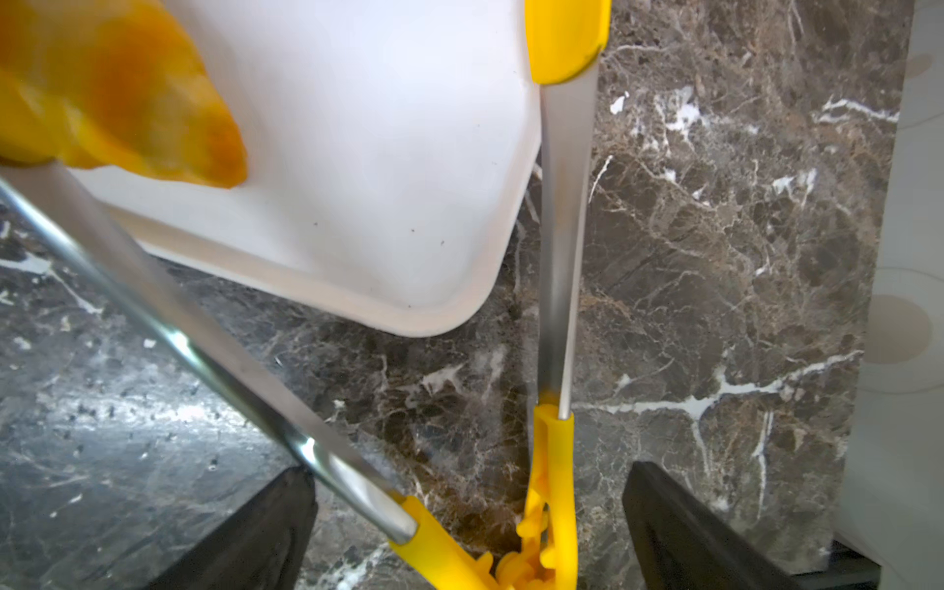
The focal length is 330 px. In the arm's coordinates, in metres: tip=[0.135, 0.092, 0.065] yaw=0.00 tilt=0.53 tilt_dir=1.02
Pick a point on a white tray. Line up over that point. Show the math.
White tray: at (381, 99)
Spot straight below the gripper: (434, 408)
Gap right in the image ≈ -0.025 m
Gap up in the image ≈ 0.124 m
Image right, in the arm's axes = (cos(yaw), sin(yaw)) = (cos(0.00), sin(0.00)) = (1.000, 0.000)
Image up, in the arm's axes = (-sin(yaw), cos(yaw)) = (0.000, 1.000)
Move = gap right · image right + gap up · image up = -0.025 · (1.000, 0.000) + 0.124 · (0.000, 1.000) = (-0.025, 0.124) m
Target = tip + move = (0.135, 0.092) + (-0.025, 0.124) = (0.110, 0.216) m
Length of the move = √((-0.025)² + 0.124²) = 0.126 m
Lined up to begin with (within 0.02 m)? 0.126 ≥ 0.02, so no
